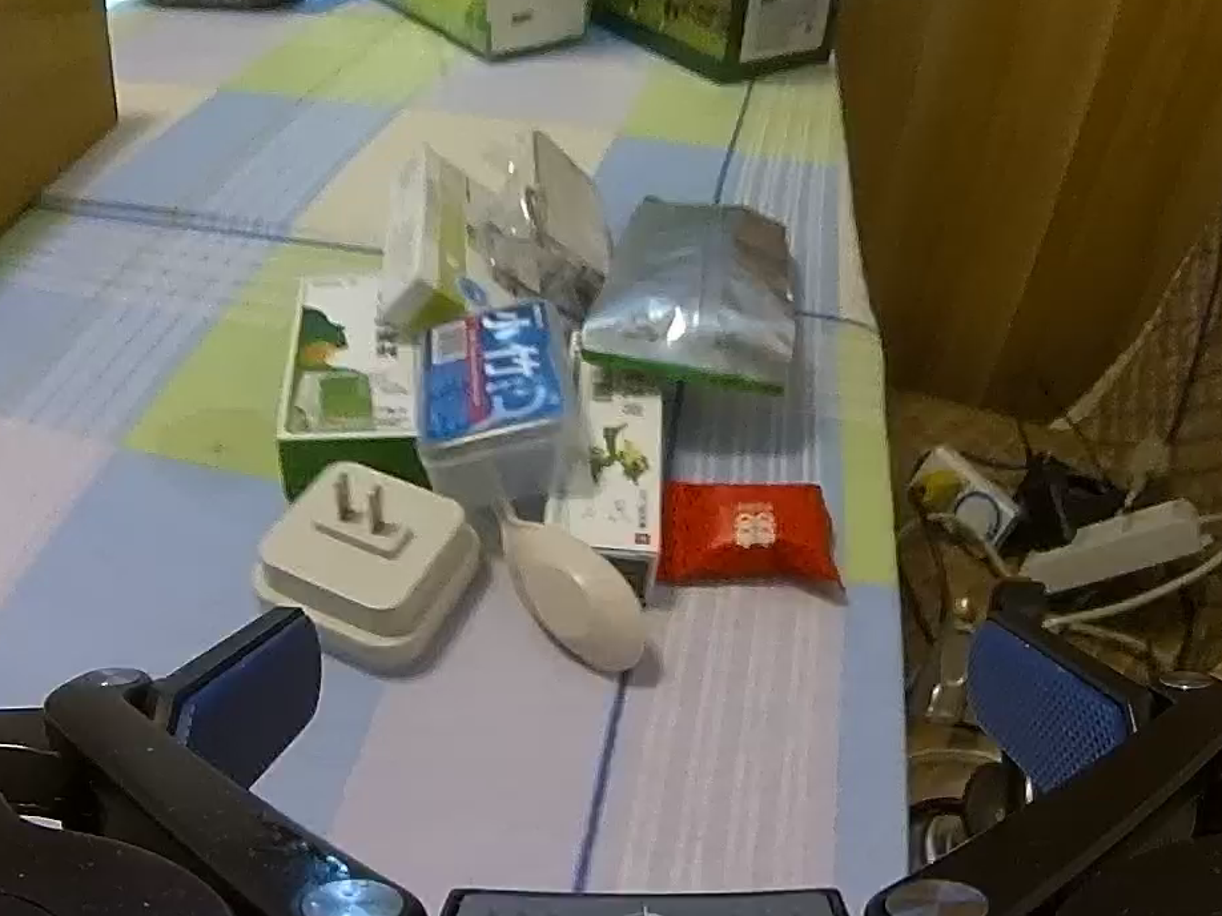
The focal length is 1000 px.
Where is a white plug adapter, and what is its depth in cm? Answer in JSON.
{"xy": [366, 562], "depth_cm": 30.7}
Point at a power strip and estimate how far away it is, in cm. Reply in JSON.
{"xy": [1112, 543], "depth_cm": 71.5}
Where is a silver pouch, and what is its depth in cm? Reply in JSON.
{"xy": [698, 297], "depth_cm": 40.3}
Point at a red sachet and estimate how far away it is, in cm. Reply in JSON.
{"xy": [746, 530], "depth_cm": 34.8}
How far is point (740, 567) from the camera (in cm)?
34.9
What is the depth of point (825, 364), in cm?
46.9
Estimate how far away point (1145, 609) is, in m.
0.722
